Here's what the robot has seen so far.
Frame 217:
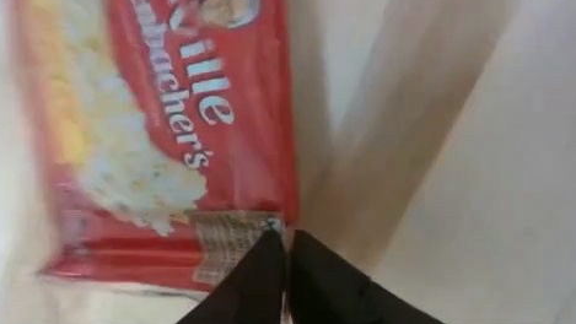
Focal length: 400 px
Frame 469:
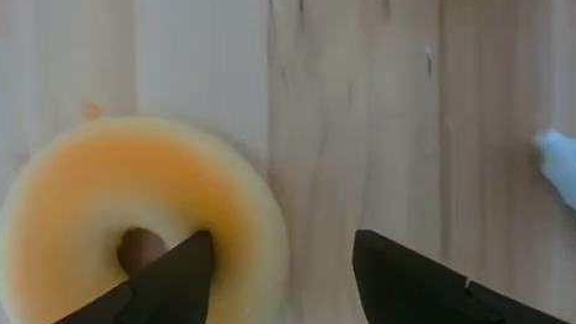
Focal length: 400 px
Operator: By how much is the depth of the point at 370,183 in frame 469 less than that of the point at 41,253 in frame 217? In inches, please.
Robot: 1.0 in
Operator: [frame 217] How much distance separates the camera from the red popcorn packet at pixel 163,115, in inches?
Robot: 5.1 in
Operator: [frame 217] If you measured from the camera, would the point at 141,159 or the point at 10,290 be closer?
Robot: the point at 141,159
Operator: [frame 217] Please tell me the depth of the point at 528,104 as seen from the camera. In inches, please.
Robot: 4.5 in
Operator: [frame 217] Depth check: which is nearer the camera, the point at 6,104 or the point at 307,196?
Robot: the point at 307,196
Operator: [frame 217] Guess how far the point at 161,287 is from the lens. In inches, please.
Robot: 5.6 in
